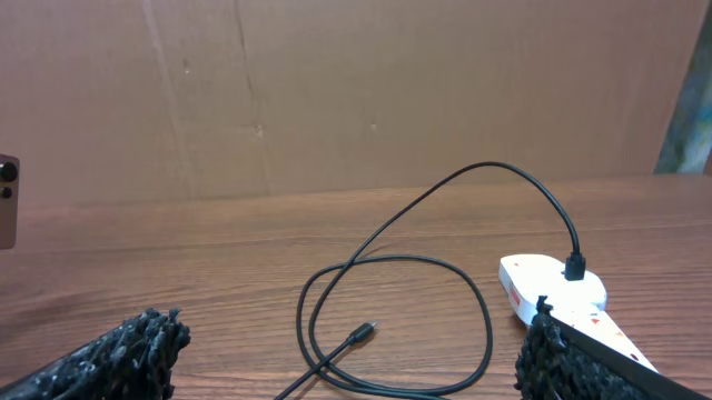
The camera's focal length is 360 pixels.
Prompt: Check the distance from my fingertips to the connector at (574, 271). Tell me briefly.
Response: It measures 26.1 cm.

